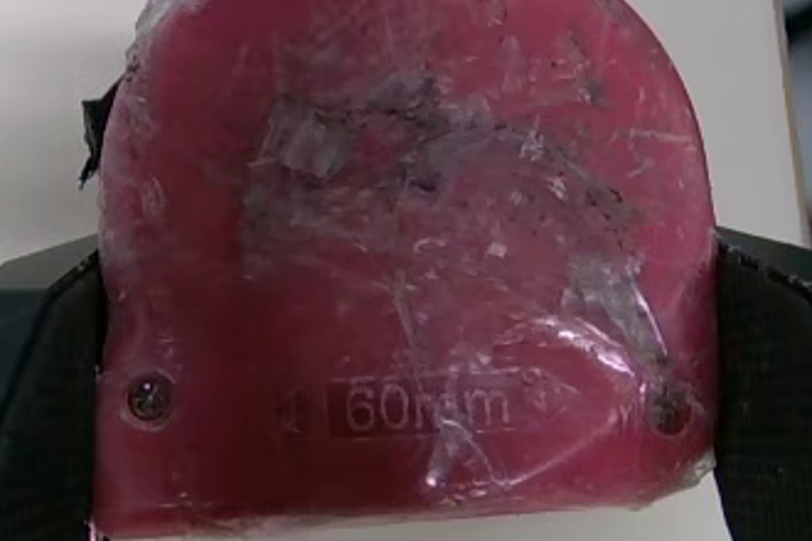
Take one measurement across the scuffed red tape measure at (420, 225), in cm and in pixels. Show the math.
Physical size: about 5.7 cm
Edges: (101, 232), (711, 219)
Size in pixels = sqrt((711 - 101)^2 + (232 - 219)^2) = 610 px
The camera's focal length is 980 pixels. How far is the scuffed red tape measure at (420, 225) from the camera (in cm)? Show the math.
Depth = focal length * physical size / size in pixels = 980 * 5.7 / 610 = 9.2 cm
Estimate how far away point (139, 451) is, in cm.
8.2
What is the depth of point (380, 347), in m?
0.083
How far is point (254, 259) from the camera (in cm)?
8.5
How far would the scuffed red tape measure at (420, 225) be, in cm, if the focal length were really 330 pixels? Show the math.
Depth = focal length * physical size / size in pixels = 330 * 5.7 / 610 = 3.1 cm
